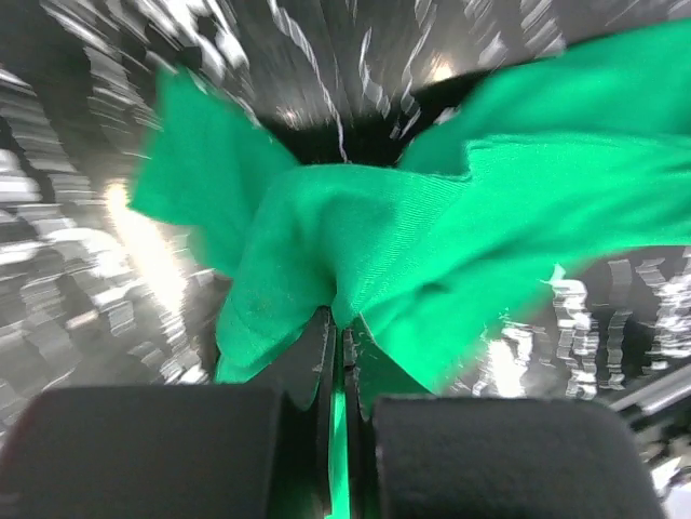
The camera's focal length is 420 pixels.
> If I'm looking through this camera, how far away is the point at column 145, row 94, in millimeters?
around 200 millimeters
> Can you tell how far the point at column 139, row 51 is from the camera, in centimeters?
around 19.3 centimeters
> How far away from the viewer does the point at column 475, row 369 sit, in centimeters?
around 32.3 centimeters
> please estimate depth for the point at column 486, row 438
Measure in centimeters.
around 3.3 centimeters
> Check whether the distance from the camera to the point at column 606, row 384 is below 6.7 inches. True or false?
false
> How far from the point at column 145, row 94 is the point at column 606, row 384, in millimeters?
around 418 millimeters
